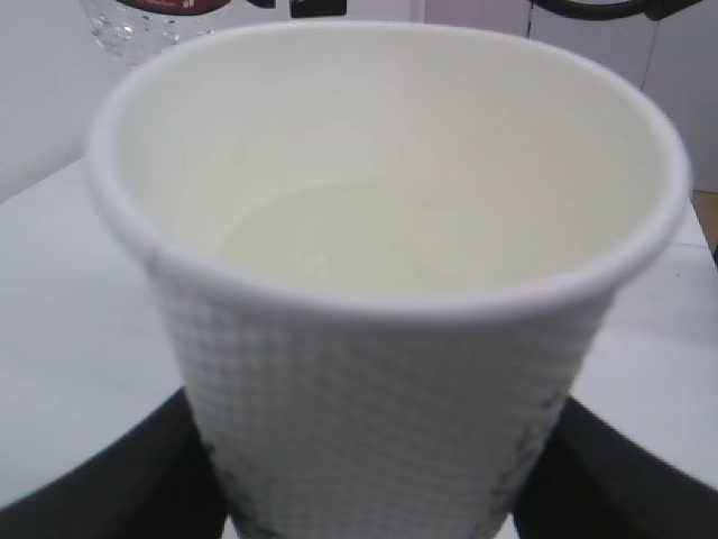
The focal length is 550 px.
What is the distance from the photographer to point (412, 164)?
12.6 cm

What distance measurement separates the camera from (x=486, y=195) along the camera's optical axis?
12.0 cm

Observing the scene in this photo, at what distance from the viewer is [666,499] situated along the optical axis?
68 mm

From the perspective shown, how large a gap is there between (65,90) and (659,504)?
2.034 feet

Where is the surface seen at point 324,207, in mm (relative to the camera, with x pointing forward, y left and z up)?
(129, 8, 10)

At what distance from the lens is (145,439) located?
8.4 cm

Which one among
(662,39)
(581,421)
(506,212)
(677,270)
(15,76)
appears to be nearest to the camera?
(581,421)

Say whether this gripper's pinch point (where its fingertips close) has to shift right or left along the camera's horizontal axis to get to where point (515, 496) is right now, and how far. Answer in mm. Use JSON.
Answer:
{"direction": "right", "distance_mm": 23}

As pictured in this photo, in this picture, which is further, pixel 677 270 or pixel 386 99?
pixel 677 270

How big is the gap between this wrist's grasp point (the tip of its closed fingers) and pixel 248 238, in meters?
0.043

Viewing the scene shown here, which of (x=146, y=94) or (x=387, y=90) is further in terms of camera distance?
(x=387, y=90)

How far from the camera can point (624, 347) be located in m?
0.331

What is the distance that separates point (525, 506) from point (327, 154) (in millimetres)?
81

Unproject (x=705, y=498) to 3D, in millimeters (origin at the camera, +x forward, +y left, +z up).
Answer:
(68, -43, -30)

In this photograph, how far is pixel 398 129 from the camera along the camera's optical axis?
123mm

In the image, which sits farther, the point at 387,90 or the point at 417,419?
the point at 387,90

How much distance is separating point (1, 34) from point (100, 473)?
0.548m

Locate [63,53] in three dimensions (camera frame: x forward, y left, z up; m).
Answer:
(0.546, 0.290, 0.194)

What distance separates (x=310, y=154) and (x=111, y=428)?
22.8 cm

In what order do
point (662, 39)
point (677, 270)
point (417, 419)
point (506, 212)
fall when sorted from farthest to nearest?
point (662, 39) > point (677, 270) > point (506, 212) > point (417, 419)

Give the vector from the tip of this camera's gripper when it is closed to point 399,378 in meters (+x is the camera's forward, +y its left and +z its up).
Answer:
(-0.061, -0.002, 0.018)

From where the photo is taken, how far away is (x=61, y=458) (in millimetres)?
270

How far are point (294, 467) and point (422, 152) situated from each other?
75 millimetres

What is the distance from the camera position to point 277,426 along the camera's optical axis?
0.068m

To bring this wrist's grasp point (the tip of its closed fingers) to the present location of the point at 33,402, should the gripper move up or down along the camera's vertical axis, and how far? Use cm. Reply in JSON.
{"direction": "down", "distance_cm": 5.0}

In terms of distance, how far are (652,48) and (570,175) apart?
64.06 inches

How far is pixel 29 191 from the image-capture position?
1.680ft
